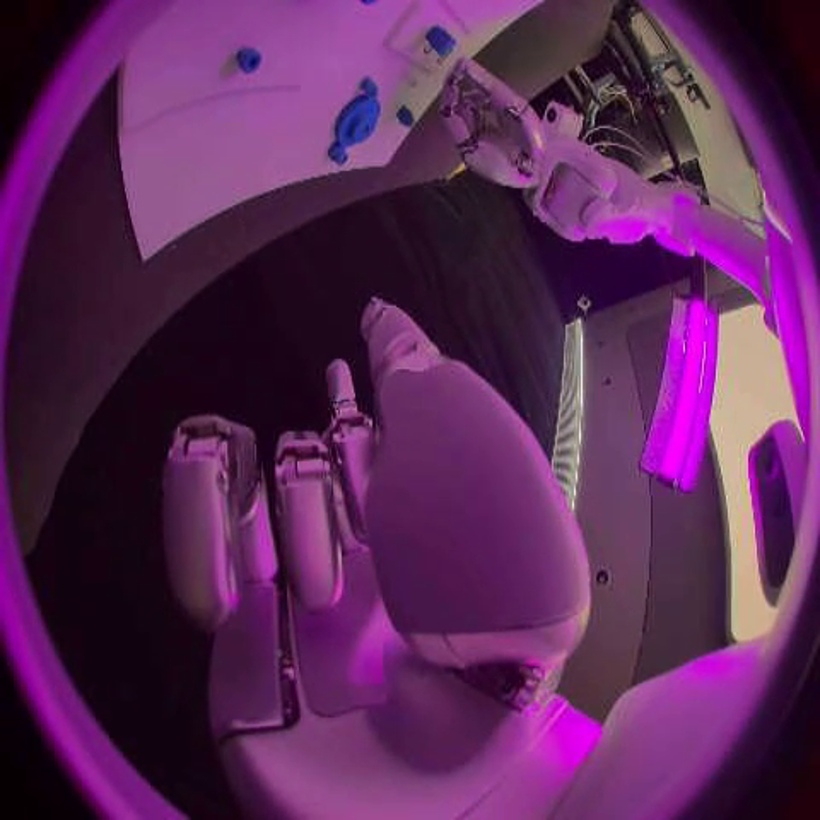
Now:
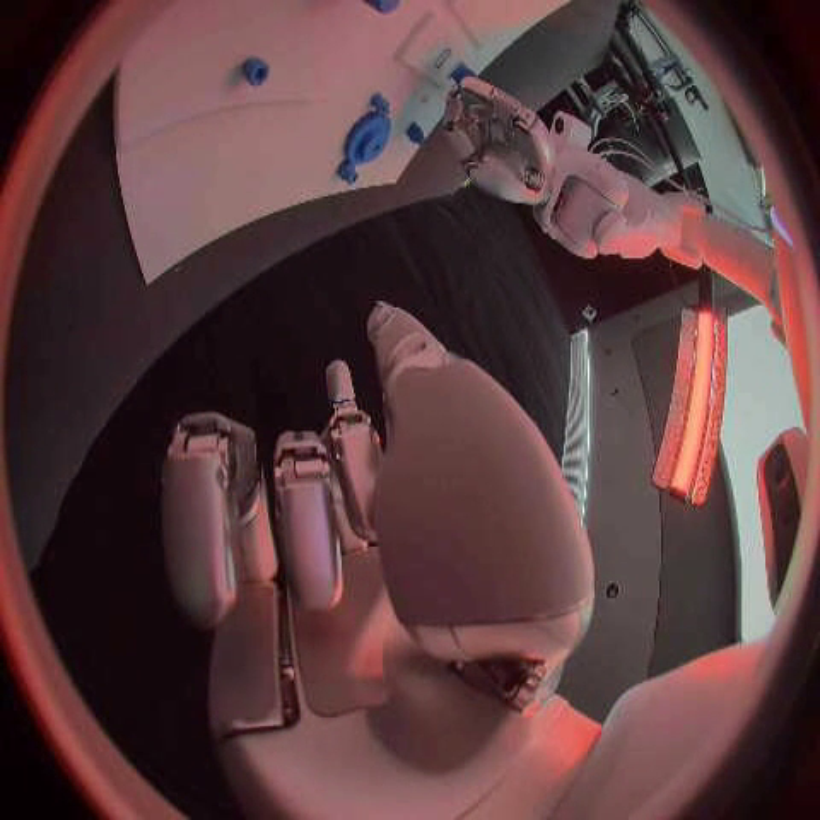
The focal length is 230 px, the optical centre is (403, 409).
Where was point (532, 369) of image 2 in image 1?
[525, 357]
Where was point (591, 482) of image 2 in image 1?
[583, 469]
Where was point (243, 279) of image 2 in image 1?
[236, 258]
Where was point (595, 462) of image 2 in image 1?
[587, 450]
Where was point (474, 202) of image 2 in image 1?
[468, 187]
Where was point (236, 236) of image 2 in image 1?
[230, 215]
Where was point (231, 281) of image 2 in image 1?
[224, 259]
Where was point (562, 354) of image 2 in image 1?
[556, 343]
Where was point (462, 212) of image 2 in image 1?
[457, 198]
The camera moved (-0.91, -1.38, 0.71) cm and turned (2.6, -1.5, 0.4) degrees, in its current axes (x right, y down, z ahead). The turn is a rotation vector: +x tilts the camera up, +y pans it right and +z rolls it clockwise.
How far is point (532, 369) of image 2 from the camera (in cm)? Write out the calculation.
Match in image 1: (525, 357)
Lens distortion: too large to triangulate
Estimated depth ≈ 149.8 cm
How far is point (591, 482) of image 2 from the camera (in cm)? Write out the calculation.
Match in image 1: (583, 469)
Lens distortion: too large to triangulate
Estimated depth ≈ 132.7 cm
